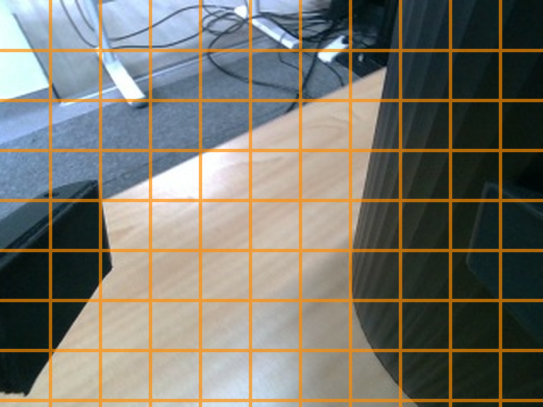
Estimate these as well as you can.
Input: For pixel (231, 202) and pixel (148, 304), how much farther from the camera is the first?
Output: My estimate is 5.5cm.
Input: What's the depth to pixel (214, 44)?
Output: It's about 171.0cm away.
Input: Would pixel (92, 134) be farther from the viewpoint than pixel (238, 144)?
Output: yes
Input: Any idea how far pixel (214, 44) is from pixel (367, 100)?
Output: My estimate is 152.2cm.
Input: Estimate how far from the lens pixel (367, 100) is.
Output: 37.7cm or so.
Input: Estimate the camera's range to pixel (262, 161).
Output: Somewhere near 32.0cm.
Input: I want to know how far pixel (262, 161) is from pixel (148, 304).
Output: About 15.0cm apart.
